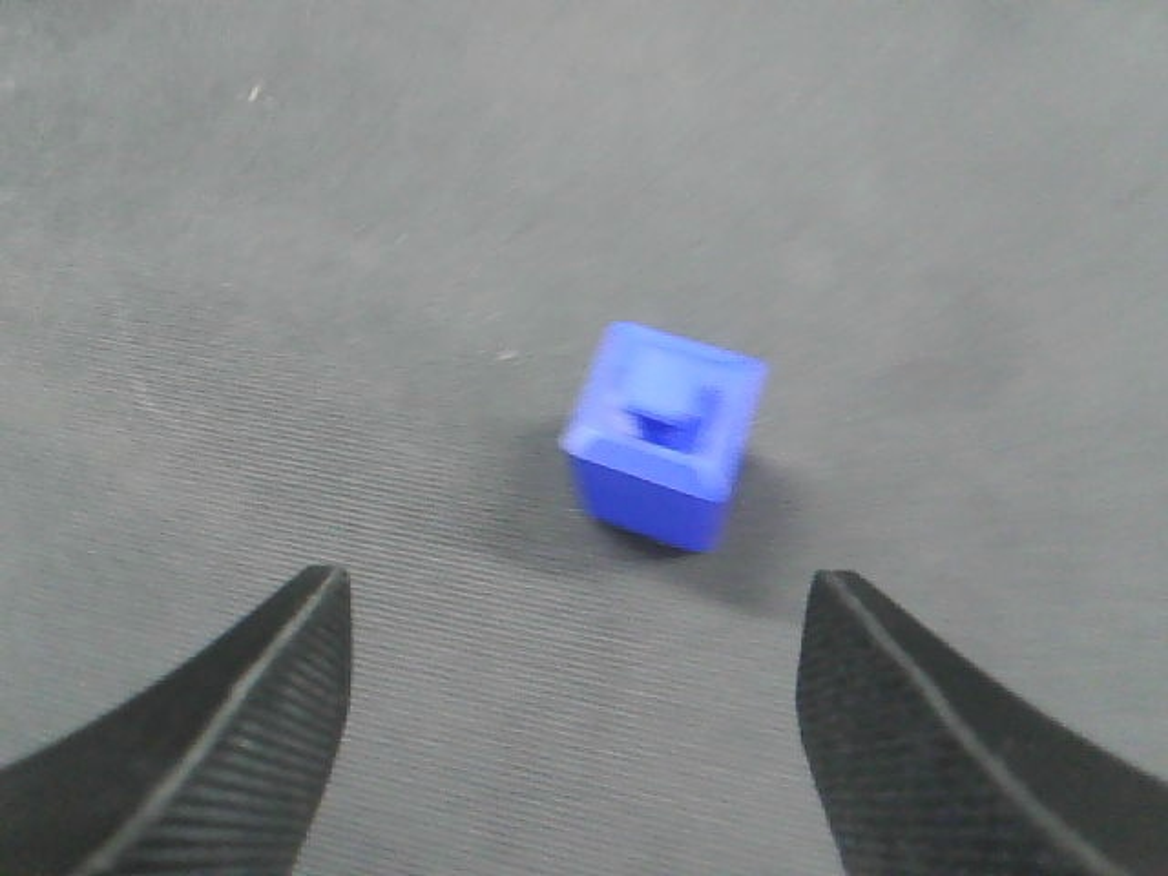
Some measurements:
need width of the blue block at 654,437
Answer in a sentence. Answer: The physical width of the blue block at 654,437 comes out to 5.0cm.
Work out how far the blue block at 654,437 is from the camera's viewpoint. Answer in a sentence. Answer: The estimated depth of the blue block at 654,437 from the camera is 26.0cm.
